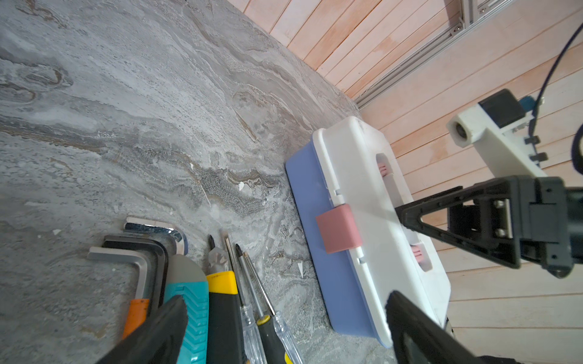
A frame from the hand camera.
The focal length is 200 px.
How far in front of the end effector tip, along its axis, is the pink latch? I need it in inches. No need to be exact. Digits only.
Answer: 6
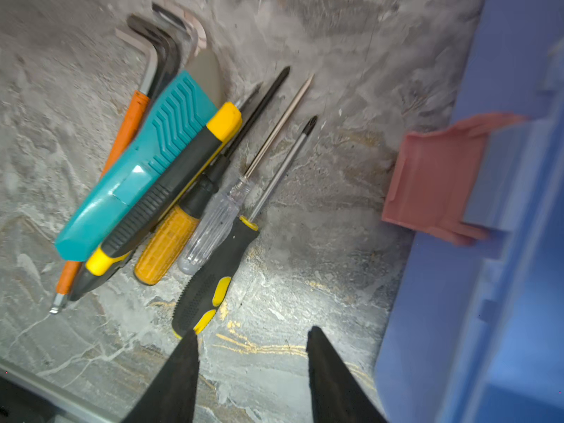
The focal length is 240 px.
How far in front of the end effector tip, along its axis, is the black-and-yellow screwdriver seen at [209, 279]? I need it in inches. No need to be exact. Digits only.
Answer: 2
